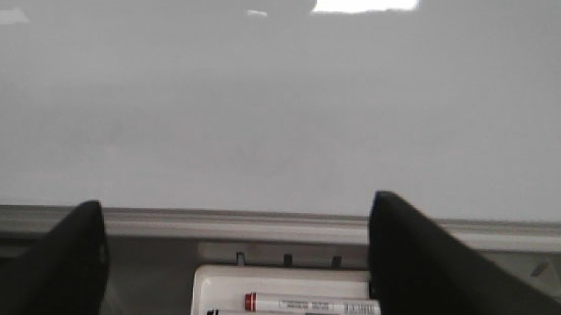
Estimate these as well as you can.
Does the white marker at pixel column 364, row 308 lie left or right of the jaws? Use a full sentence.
Relative to the end effector, the white marker at pixel column 364, row 308 falls on the right.
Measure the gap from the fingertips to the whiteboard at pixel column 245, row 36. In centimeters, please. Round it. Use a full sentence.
Measured from the fingertips, the whiteboard at pixel column 245, row 36 is 18 cm away.
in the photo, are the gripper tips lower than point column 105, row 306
No.
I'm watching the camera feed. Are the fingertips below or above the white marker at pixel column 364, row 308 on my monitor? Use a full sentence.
In the picture, the fingertips are above the white marker at pixel column 364, row 308.
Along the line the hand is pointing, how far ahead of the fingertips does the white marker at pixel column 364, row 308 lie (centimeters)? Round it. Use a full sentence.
The along-axis distance from the fingertips to the white marker at pixel column 364, row 308 works out to 22 cm.
